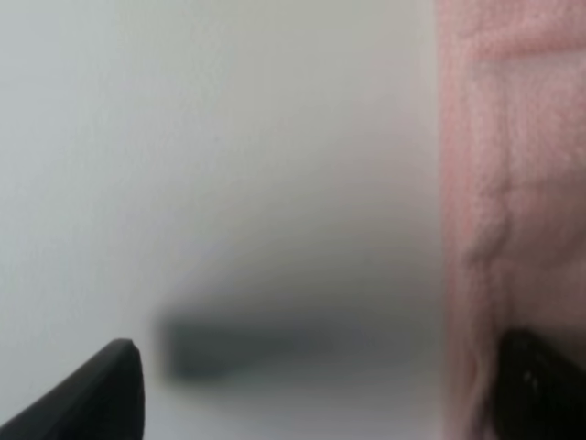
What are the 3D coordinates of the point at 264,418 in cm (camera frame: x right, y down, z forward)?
(-0.6, 4.5, 12.8)

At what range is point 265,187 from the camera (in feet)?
0.35

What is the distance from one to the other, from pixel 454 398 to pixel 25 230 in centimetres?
9.7

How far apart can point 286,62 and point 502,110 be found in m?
0.04

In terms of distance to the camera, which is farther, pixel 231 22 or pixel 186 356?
pixel 186 356

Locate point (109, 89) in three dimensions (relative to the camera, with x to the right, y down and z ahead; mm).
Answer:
(-34, -24, 105)

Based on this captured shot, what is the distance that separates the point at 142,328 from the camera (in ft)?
0.40

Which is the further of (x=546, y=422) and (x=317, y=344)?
(x=317, y=344)

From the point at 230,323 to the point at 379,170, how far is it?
4.6cm

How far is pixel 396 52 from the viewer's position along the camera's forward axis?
3.89 inches

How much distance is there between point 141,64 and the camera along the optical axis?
0.339 ft

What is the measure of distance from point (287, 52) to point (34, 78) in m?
0.05

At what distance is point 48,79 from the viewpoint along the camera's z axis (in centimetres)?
10.6

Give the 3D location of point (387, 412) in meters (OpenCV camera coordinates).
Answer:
(0.021, 0.042, 0.122)

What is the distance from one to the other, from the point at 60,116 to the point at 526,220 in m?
0.09

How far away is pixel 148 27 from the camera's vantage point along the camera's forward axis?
0.331 ft

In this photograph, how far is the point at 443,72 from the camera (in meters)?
0.10

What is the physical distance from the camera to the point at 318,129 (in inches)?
4.04

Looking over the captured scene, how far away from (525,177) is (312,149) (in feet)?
0.13

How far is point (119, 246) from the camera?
116 mm

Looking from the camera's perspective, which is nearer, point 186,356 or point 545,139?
point 545,139
